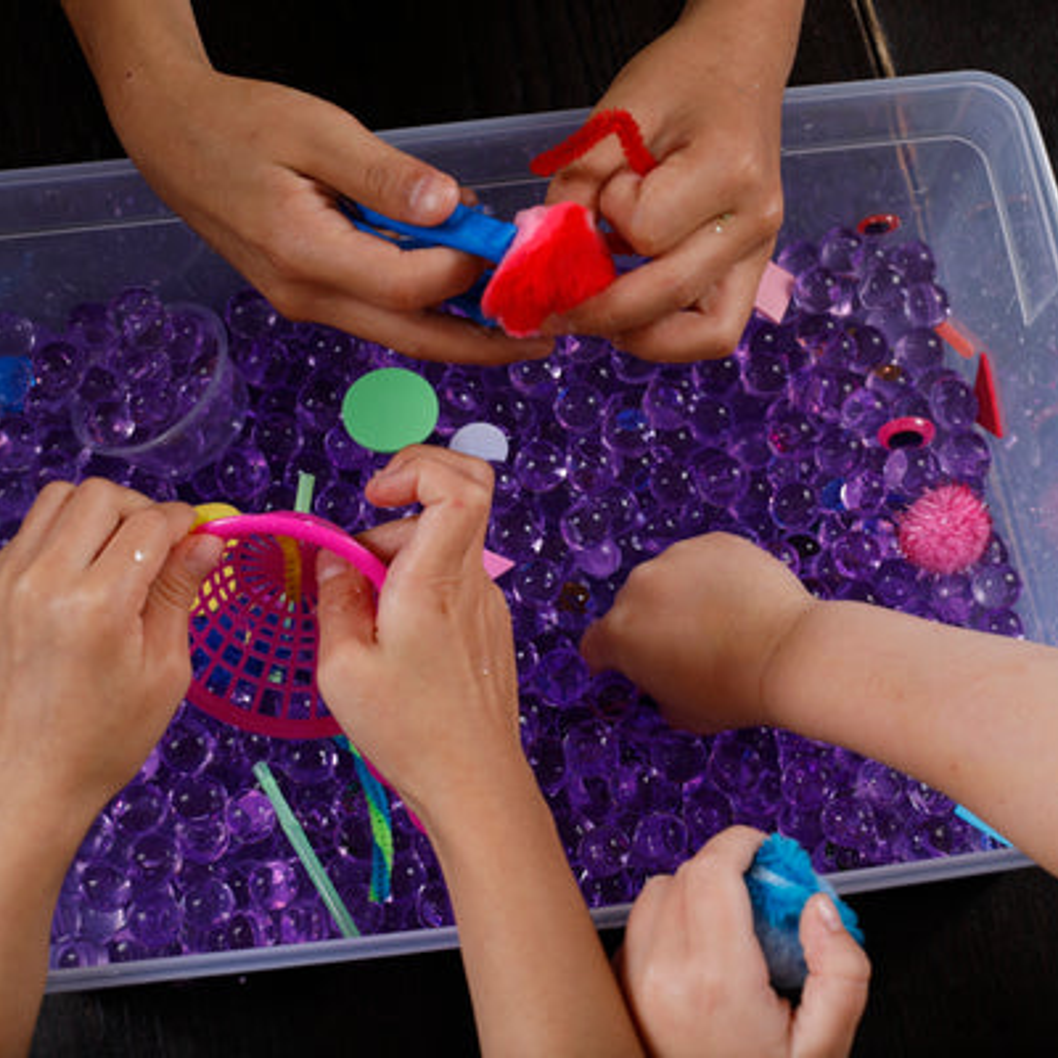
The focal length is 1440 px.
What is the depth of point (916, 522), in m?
0.57
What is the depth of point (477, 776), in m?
0.43
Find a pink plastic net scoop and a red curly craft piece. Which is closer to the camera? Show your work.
Pink plastic net scoop: pixel (265, 622), depth ~ 53.4 cm
Red curly craft piece: pixel (593, 138), depth ~ 43.5 cm
Comparison: 43.5 < 53.4
Closer to the camera: red curly craft piece
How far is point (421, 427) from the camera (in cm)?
56.6
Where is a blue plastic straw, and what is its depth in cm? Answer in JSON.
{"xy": [305, 853], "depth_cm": 53.2}
